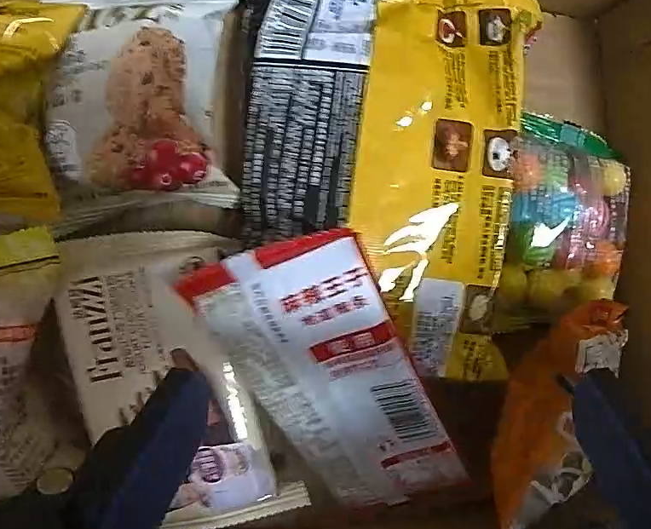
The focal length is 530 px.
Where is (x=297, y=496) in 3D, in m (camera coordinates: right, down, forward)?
(-0.012, 0.088, 0.185)

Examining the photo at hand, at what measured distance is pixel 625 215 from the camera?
19.4cm

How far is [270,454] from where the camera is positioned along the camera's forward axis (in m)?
0.191

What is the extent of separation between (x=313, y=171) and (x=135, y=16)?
0.091m

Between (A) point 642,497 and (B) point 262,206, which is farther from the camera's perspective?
(B) point 262,206

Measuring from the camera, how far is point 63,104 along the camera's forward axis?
0.165 m

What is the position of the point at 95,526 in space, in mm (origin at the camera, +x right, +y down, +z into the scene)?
(-37, 42, 70)

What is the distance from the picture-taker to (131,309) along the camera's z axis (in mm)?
168

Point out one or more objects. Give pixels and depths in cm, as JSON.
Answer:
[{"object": "Franzzi wafer pack", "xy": [127, 330], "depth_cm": 16.7}, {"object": "red-and-white spicy strip packet", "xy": [332, 365], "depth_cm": 16.8}]

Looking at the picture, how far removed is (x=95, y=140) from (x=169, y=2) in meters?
0.060

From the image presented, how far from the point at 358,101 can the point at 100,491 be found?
143 mm

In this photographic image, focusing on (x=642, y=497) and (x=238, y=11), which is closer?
(x=642, y=497)

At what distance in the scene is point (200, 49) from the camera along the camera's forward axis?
0.597 feet

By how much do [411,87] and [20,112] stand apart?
140 millimetres

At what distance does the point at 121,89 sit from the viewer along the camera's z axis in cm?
17.0

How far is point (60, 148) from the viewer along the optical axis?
168mm

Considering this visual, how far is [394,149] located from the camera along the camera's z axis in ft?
0.560
